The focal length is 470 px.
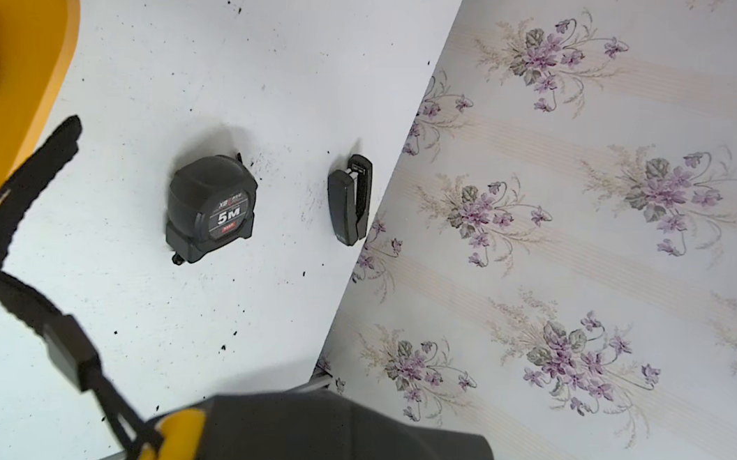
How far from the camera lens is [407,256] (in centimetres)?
74.4

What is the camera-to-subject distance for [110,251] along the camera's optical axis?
1.036ft

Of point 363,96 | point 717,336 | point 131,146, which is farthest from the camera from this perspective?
point 717,336

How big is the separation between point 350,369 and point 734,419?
47.2cm

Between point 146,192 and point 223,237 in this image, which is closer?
point 146,192

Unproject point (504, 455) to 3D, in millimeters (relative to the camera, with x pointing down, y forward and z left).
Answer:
(284, 672, -175)

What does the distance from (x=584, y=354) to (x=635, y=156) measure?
0.235 metres

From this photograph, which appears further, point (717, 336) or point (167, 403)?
point (717, 336)

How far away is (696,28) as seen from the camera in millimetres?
598

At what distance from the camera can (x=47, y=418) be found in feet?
1.063

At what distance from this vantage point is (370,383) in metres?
0.763

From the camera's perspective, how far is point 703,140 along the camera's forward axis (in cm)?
59.2

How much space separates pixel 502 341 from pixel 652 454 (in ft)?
0.633

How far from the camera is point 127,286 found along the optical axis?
1.118 ft

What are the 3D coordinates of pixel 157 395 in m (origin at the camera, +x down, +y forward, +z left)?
(0.147, 0.421, 0.201)

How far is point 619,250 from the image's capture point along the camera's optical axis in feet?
2.047

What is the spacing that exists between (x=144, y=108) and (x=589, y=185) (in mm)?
546

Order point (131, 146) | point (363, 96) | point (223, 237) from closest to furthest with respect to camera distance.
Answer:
point (131, 146), point (223, 237), point (363, 96)

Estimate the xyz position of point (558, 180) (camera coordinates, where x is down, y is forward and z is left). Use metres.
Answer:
(-0.062, 0.655, -0.240)

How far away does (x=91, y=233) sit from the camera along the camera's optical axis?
11.66 inches

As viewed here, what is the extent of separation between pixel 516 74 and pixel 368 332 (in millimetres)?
420

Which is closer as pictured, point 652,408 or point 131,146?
point 131,146

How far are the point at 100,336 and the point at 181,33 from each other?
0.724 feet
